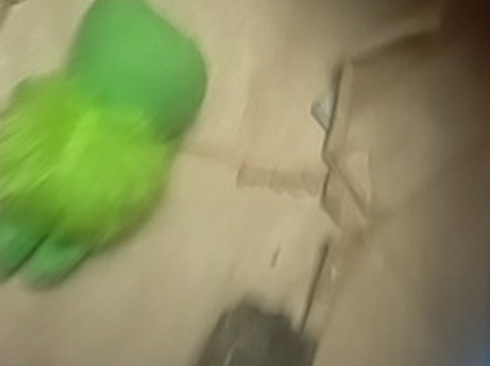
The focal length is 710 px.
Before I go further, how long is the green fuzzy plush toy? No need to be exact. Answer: That's around 75 mm.
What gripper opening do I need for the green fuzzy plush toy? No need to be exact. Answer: 43 mm
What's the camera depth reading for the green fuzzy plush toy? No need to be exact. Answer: About 168 mm from the camera.
